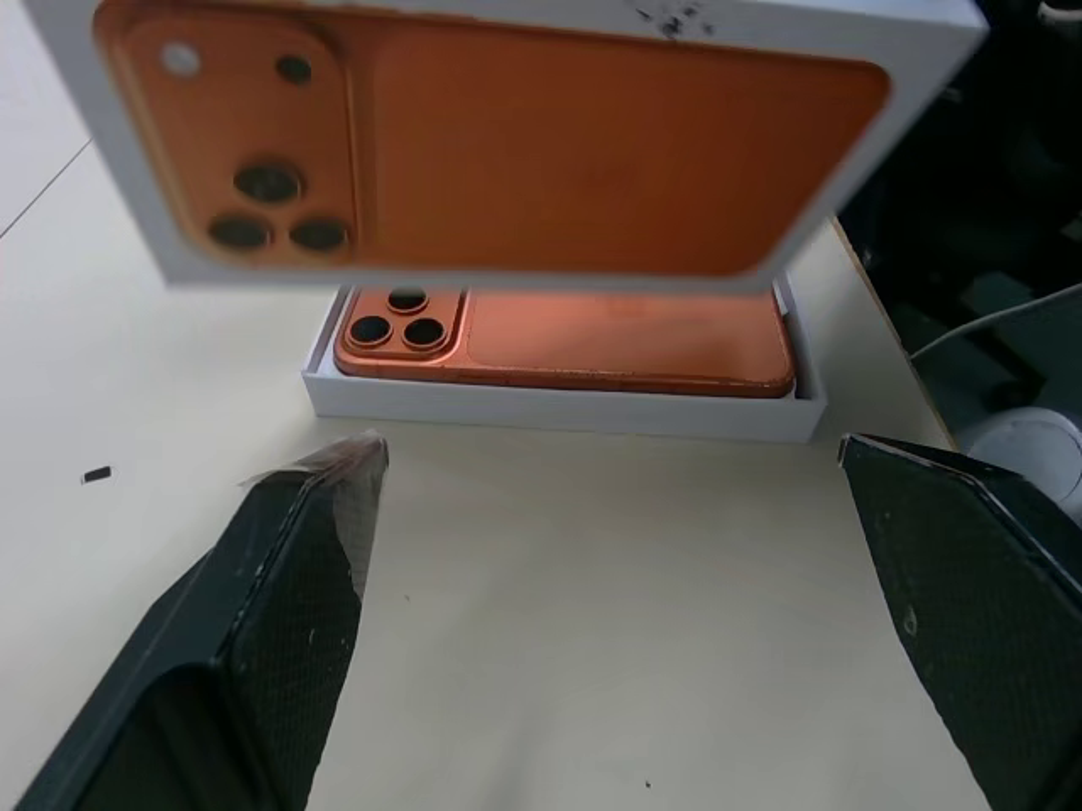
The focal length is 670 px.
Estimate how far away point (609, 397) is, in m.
0.223
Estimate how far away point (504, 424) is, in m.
0.236
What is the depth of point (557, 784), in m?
0.161
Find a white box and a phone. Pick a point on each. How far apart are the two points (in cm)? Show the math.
White box: at (340, 396), depth ~ 23.3 cm
Phone: at (629, 342), depth ~ 23.7 cm
Difference across the image ~ 10.3 cm
Depth difference = 23.7 - 23.3 = 0.4 cm
Straight-line distance = sqrt(difference across the image**2 + depth difference**2) = sqrt(10.3**2 + 0.4**2) = 10.3 cm
